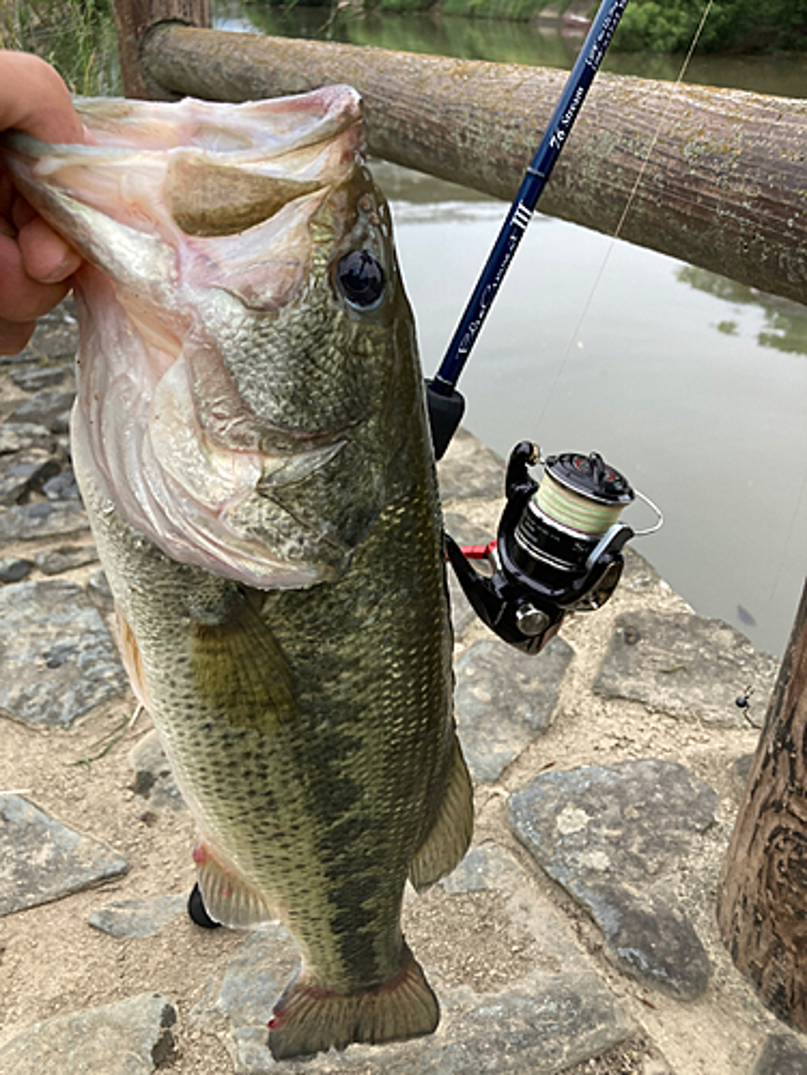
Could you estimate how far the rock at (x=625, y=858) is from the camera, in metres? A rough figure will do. 1.2
